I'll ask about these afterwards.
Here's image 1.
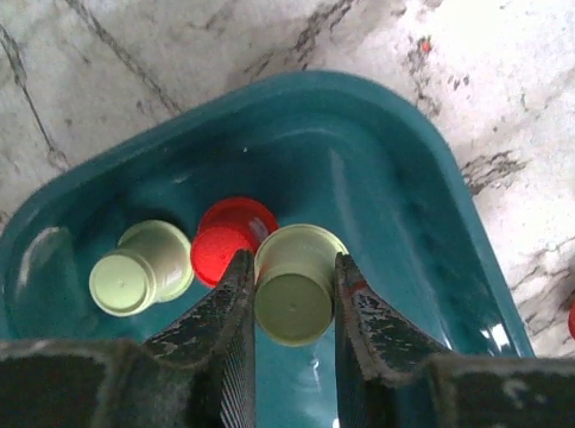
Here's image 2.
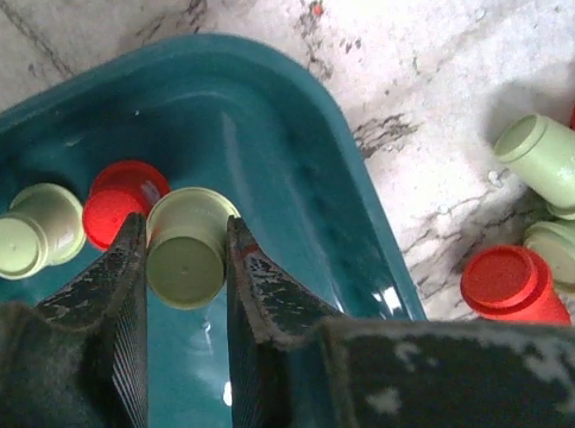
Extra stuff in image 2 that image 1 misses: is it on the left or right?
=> right
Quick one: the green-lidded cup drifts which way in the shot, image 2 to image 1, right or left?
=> right
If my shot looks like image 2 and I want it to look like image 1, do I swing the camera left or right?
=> left
